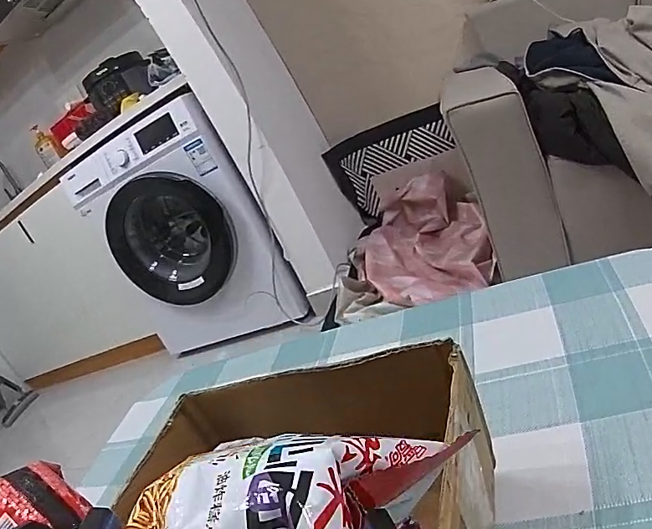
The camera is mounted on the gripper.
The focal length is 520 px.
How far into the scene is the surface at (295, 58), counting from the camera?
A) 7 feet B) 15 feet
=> A)
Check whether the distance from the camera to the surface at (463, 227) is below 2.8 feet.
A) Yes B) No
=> B)
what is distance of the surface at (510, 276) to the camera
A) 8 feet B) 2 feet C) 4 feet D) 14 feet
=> C)
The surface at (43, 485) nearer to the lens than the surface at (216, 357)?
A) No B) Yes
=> B)
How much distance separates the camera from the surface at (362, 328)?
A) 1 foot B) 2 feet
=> B)
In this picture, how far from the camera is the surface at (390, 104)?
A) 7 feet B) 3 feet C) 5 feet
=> A)
